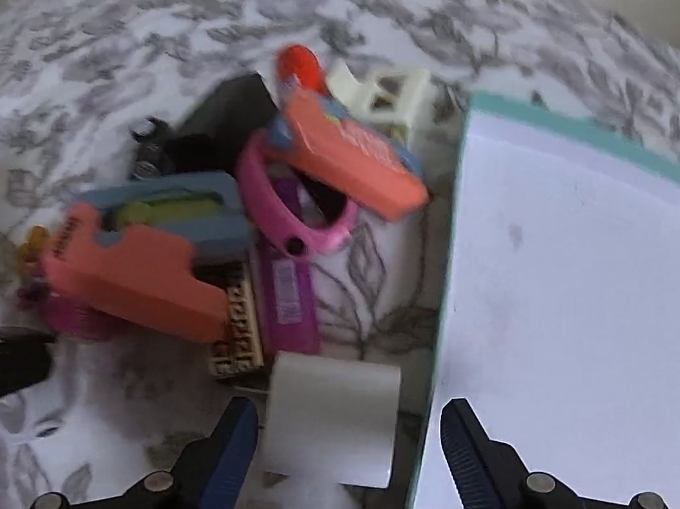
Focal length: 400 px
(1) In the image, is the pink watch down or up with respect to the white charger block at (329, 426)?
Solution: up
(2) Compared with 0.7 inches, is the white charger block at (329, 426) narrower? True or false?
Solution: false
